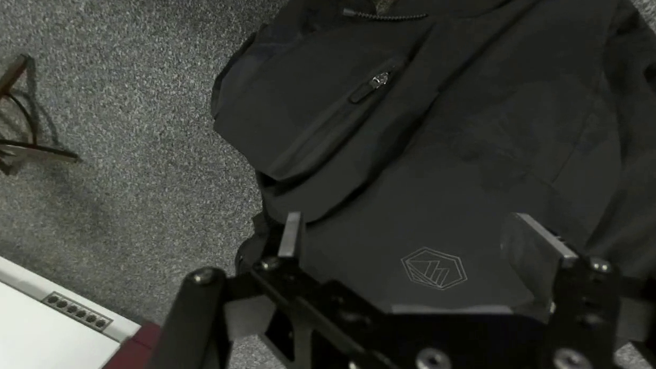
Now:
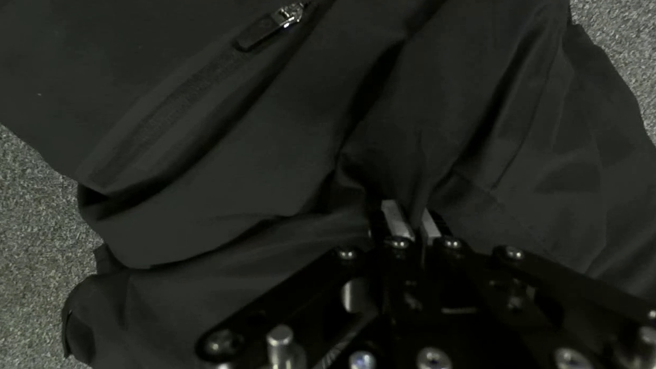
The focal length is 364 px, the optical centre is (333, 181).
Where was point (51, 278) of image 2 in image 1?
[218, 238]
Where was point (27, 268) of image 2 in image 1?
[203, 230]
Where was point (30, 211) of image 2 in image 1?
[205, 188]
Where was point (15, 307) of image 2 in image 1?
[196, 258]
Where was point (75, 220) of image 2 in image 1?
[233, 195]
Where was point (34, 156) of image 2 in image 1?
[207, 147]
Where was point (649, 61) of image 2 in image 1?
out of view
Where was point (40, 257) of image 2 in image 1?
[212, 222]
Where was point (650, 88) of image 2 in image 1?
out of view
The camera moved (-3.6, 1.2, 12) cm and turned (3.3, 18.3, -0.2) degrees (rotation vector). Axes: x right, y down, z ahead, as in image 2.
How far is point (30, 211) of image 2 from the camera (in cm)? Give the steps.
Same point in image 1: (205, 188)
Lens distortion: small
Without the rotation = (205, 188) rotated by (-3.3, -18.3, 0.2) degrees = (51, 212)
Disparity in x = 51 - 30 = 21 px
Pixels from centre = 51 - 333 = -282 px
Depth = (focal length * move right - pixels from centre * move ahead) / disparity = (364 * (-3.6) - (-282) * 12) / 21 = (-1310.4 - (-3384)) / 21 = 2073.6 / 21 = 98.7 cm
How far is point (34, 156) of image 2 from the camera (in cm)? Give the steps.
Same point in image 1: (207, 147)
Lens distortion: small
Without the rotation = (207, 147) rotated by (-3.3, -18.3, 0.2) degrees = (56, 163)
Disparity in x = 56 - 34 = 22 px
Pixels from centre = 56 - 333 = -277 px
Depth = (focal length * move right - pixels from centre * move ahead) / disparity = (364 * (-3.6) - (-277) * 12) / 22 = (-1310.4 - (-3324)) / 22 = 2013.6 / 22 = 91.5 cm
